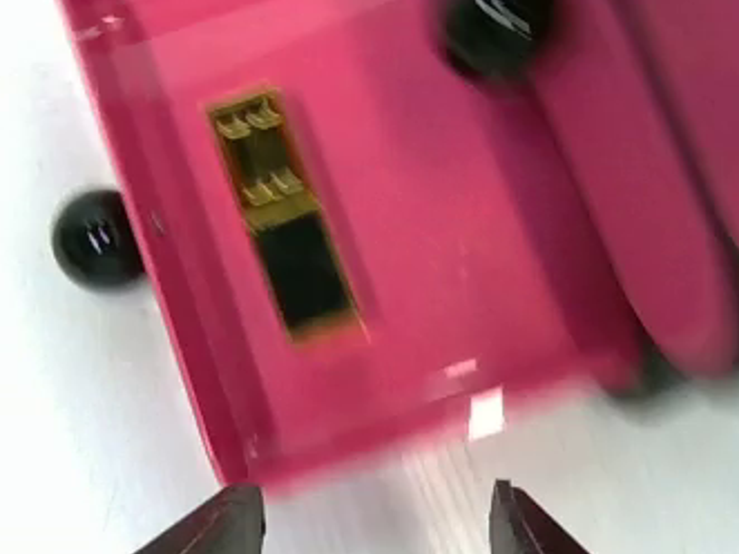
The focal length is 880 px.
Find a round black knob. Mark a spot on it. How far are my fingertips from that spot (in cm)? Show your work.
Where the fingertips would meet: pixel (374, 508), depth ≈ 14.9 cm
Round black knob: pixel (94, 251), depth ≈ 24.4 cm
Forward = object depth - fingertip depth = 24.4 - 14.9 = 9.5 cm
Right of the fingertips ≈ -8.2 cm
Down from the fingertips ≈ -6.1 cm
Distance = √(forward² + right² + down²) = √(9.5² + (-8.2)² + (-6.1)²) = 14.0 cm
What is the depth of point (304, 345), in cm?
26.9
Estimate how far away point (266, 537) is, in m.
0.275
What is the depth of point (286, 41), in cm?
27.5
